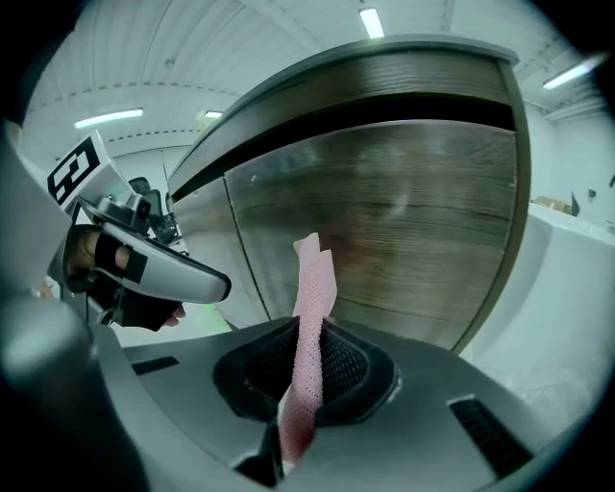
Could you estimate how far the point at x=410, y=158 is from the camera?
about 3.8 in
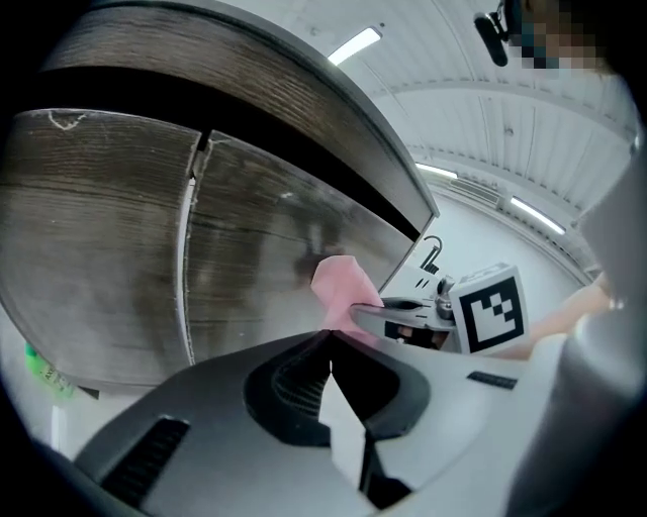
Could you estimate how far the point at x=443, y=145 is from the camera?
about 90.3 in
